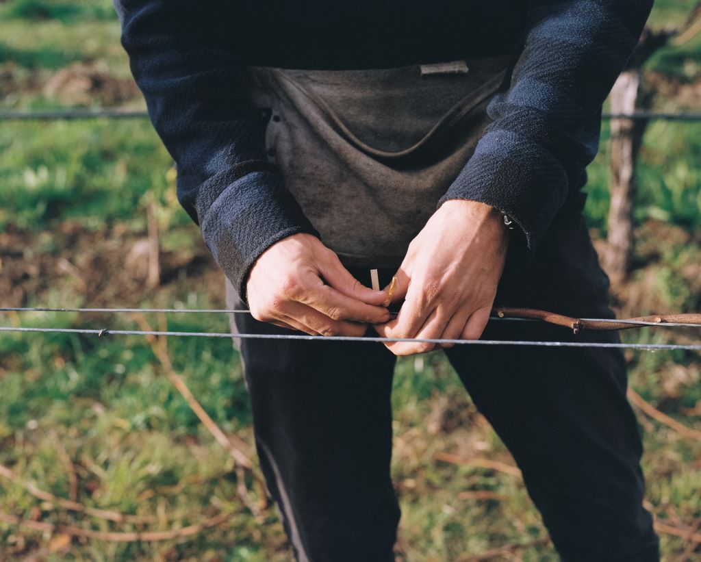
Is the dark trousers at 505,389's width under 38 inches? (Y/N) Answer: Y
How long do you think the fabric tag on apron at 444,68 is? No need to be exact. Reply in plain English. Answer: Probably 2 inches.
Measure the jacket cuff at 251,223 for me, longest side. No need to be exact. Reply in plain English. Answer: It's 5 inches long.
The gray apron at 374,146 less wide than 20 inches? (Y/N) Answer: Y
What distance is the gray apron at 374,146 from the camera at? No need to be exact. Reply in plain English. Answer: It's 45 inches away.
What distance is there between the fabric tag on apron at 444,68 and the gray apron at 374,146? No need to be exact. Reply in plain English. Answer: 5 inches or so.
